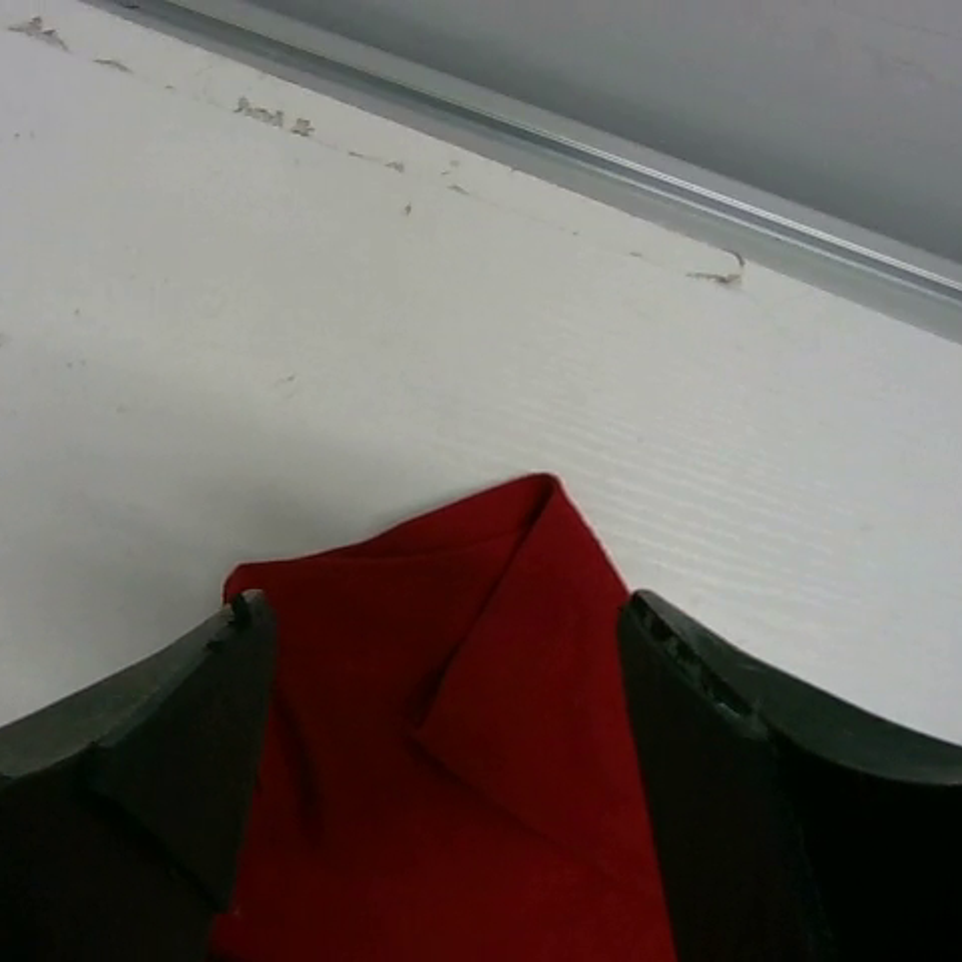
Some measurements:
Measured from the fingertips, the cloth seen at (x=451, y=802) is 81 mm away.
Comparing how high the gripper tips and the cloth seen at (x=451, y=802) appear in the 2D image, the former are higher.
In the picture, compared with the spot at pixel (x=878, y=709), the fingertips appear higher.
